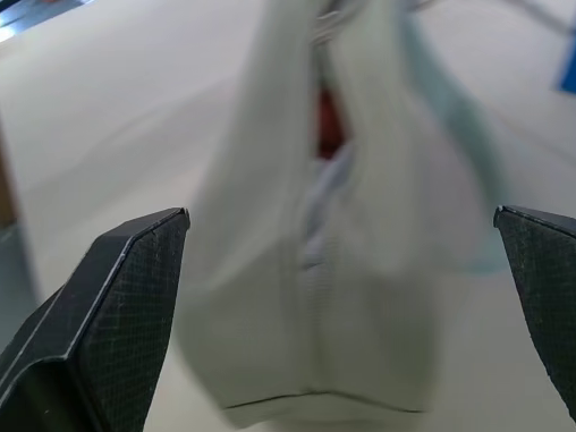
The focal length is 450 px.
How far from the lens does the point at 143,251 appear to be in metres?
0.078

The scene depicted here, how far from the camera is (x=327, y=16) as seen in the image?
0.656 ft

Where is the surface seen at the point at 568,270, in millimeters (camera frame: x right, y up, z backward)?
(48, -9, -75)

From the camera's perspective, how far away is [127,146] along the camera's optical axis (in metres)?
0.423

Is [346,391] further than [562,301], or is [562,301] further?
[346,391]

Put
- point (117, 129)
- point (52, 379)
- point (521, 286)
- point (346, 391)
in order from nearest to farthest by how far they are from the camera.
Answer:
point (52, 379), point (521, 286), point (346, 391), point (117, 129)

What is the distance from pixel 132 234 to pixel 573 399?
80 millimetres

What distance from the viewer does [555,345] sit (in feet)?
0.259

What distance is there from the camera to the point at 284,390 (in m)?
0.154

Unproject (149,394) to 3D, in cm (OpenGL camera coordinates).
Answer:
(-2.4, -3.1, -7.9)

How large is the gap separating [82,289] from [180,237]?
0.113ft

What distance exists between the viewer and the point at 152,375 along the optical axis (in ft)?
0.262

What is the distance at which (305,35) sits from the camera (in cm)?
19.5

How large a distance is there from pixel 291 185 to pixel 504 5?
1.385 ft

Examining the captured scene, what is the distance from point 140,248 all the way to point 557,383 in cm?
7.7

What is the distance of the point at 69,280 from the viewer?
0.069 metres

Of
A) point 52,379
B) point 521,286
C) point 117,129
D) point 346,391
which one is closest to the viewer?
point 52,379

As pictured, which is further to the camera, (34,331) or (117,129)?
(117,129)

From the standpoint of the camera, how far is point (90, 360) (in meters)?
0.061

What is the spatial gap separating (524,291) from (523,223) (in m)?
0.014

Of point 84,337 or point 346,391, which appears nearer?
point 84,337

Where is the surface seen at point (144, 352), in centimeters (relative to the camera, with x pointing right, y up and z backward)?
(-2.4, -2.3, -7.6)
